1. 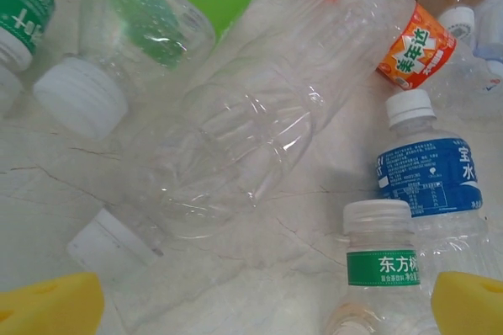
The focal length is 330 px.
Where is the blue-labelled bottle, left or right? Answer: right
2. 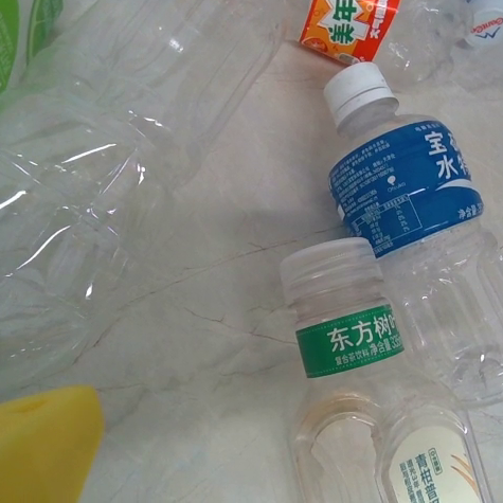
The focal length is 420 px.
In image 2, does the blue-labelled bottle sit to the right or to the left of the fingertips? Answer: right
